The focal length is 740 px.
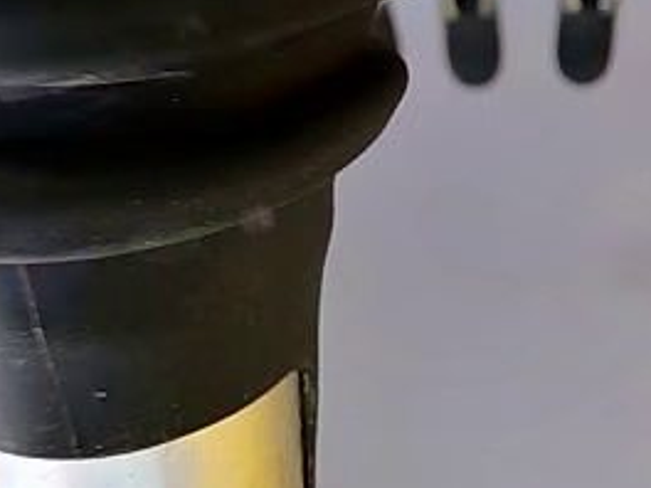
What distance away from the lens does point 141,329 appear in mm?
70

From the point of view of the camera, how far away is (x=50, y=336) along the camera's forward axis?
0.070 meters

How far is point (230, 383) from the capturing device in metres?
0.077

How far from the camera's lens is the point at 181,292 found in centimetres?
6.9

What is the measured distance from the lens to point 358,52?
0.070m

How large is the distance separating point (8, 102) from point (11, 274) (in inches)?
0.55

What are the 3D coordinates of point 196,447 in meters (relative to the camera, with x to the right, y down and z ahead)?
(-0.012, 0.020, 0.079)

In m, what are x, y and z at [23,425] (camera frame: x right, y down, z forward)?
(-0.026, 0.016, 0.076)

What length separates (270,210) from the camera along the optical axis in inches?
2.66

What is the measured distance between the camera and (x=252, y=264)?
0.233ft

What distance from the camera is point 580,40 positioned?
0.604 ft

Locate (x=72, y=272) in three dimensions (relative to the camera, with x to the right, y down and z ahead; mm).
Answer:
(-20, 2, 66)

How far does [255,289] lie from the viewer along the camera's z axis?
2.87 inches
